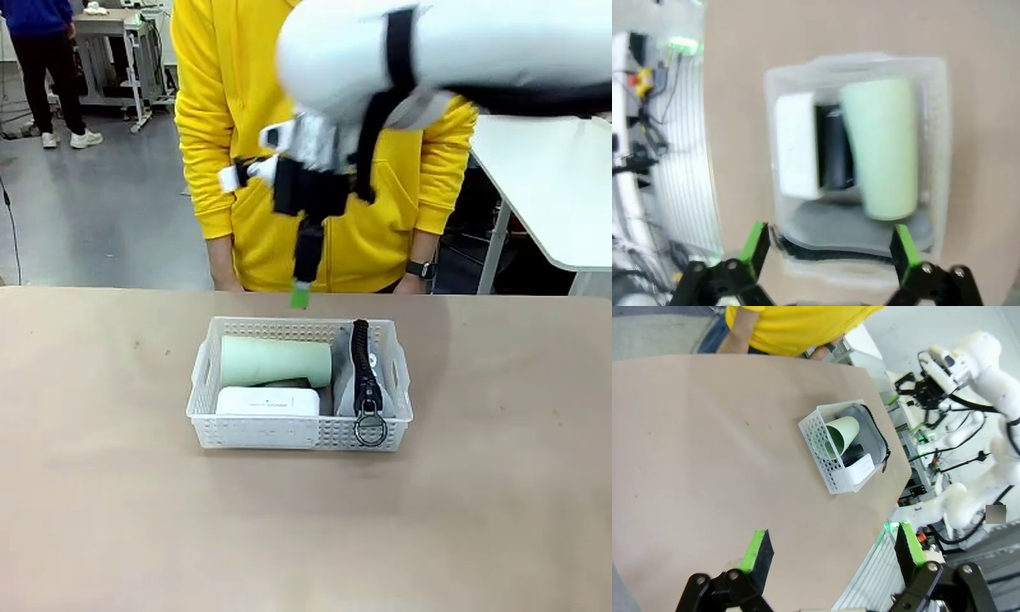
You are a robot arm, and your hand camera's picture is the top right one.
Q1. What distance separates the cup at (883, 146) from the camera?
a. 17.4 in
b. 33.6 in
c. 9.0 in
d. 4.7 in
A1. c

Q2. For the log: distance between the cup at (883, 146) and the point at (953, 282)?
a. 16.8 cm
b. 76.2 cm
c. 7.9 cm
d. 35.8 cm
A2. a

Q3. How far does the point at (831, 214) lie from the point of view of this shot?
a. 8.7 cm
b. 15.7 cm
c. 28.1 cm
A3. c

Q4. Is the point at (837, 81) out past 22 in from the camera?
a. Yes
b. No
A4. b

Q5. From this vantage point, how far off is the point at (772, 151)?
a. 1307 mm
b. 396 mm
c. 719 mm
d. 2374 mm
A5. b

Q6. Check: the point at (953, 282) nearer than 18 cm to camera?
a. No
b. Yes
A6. b

